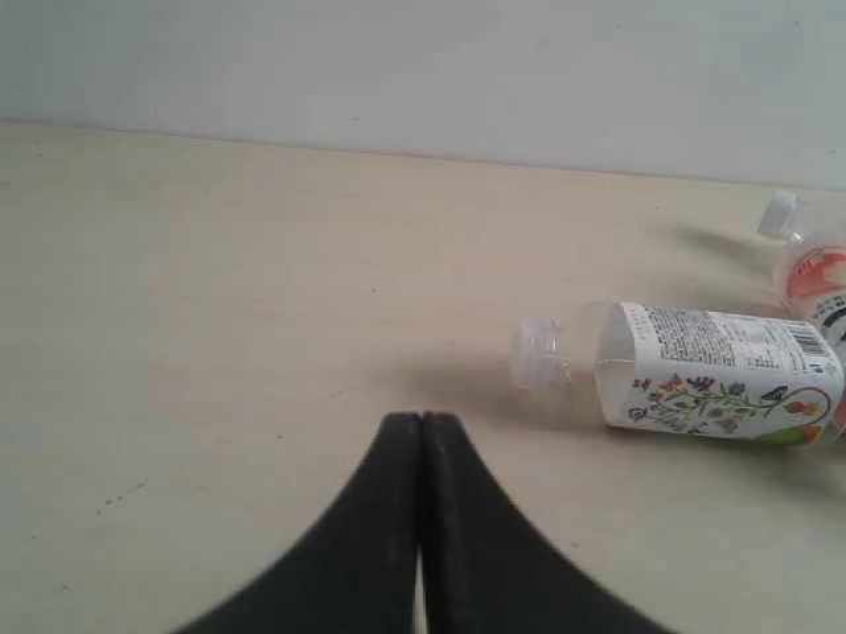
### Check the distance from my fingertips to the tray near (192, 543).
no tray in this image

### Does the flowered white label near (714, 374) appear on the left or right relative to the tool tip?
right

